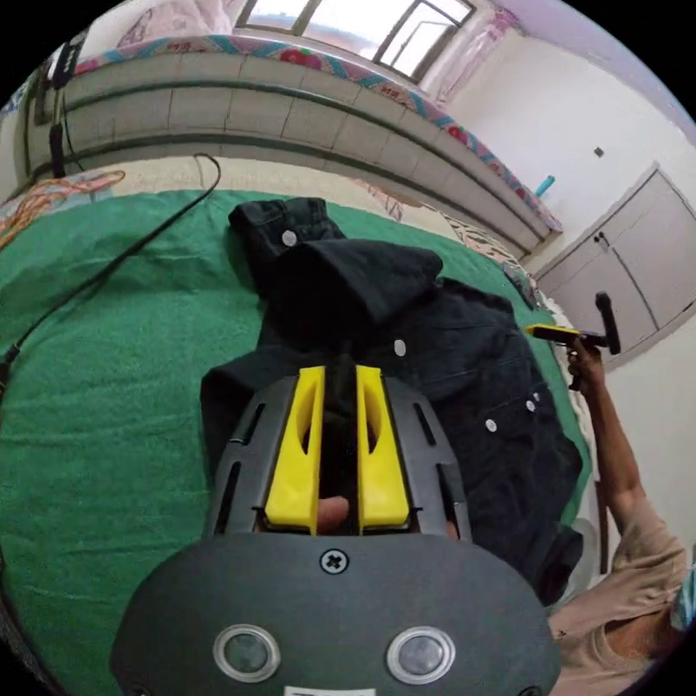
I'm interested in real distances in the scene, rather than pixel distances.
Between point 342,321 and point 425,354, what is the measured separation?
12.5cm

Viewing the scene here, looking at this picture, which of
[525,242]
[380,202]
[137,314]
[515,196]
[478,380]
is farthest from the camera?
[525,242]

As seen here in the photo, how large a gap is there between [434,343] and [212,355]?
25.9 centimetres

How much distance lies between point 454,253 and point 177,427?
0.598m

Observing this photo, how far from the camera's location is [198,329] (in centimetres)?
19.9

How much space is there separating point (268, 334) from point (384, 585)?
0.697 ft

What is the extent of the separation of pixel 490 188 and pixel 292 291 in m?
1.615

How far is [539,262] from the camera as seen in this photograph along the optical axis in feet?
6.075

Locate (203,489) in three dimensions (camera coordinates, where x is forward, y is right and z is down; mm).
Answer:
(134, -103, 97)

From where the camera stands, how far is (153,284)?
7.92 inches

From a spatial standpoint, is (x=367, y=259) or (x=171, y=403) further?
(x=367, y=259)

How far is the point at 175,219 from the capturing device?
230mm

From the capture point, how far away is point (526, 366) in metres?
0.393

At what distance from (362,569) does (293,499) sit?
3.0cm

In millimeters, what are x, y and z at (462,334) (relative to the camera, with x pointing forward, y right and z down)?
(346, 173, -24)

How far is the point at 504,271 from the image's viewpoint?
659 millimetres

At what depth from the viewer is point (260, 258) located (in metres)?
0.240

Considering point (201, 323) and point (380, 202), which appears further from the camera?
point (380, 202)

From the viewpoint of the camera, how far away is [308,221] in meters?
0.286

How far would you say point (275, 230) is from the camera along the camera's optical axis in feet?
0.808

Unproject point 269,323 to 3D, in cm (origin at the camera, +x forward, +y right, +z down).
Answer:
(22.9, -7.5, -2.4)

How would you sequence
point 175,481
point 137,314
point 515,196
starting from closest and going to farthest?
point 175,481 → point 137,314 → point 515,196

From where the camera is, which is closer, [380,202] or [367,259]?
[367,259]
